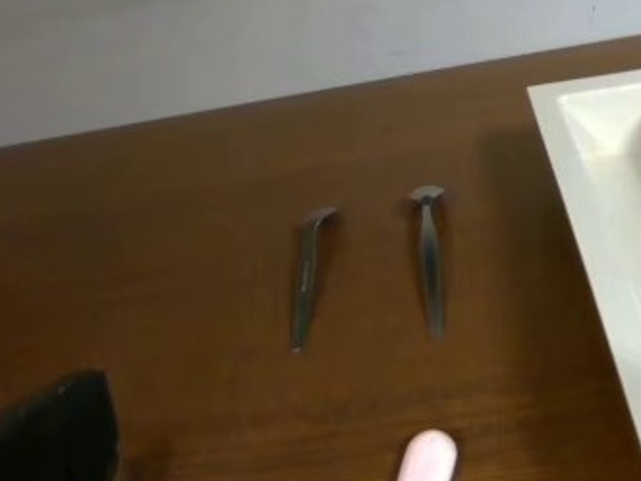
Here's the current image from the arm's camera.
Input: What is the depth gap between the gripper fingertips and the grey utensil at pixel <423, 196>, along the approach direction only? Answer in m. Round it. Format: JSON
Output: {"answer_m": 0.31}
